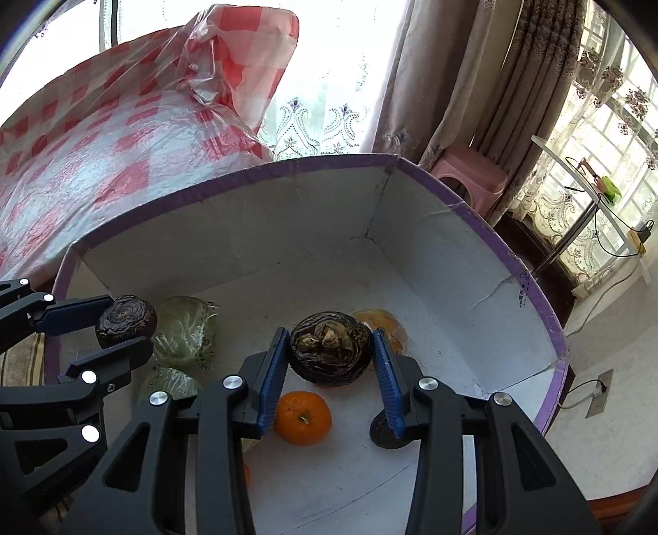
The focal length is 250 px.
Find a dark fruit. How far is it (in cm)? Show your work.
Pixel: (330, 344)
Endpoints: (291, 348), (371, 348)
Apparent size = 371 - 291 = 80 px
Actual size ≈ 3.5 cm
Distance from the camera = focal length · actual size / apparent size = 250 · 3.5 / 80 = 10.9 cm
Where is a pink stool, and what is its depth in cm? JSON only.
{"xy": [485, 181], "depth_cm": 77.0}
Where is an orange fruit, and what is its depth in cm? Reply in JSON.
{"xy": [302, 418], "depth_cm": 14.9}
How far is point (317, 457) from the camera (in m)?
0.163
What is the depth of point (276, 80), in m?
0.288
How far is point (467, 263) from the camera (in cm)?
20.5
